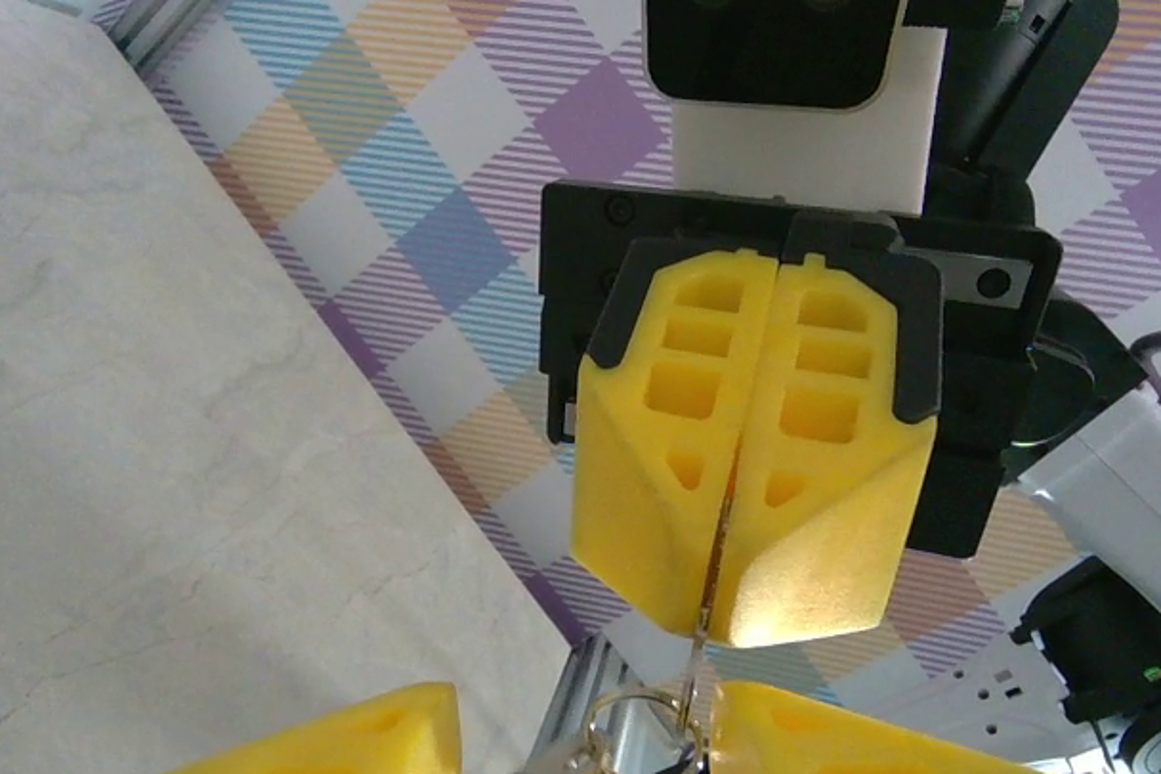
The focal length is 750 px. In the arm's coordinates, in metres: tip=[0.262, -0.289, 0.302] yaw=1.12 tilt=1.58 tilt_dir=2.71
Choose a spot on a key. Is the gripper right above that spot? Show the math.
Key: pixel (707, 599)
Going straight down, the gripper lands at: (585, 722)
Offset right in the picture ~ -0.002 m
Offset up in the picture ~ 0.006 m
Picture right, in the arm's axes = (cos(yaw), sin(yaw)) = (cos(1.12), sin(1.12)) = (0.436, 0.900)
Picture up, in the arm's axes = (-sin(yaw), cos(yaw)) = (-0.900, 0.436)
Move = offset right * picture right + offset up * picture up = -0.002 * (0.436, 0.900) + 0.006 * (-0.900, 0.436) = (-0.006, 0.001) m
New position = tip + move = (0.262, -0.289) + (-0.006, 0.001) = (0.256, -0.288) m
Length of the move = sqrt((-0.006)**2 + 0.001**2) = 0.006 m
Lined up (within 0.02 m)? 0.006 < 0.02, so yes
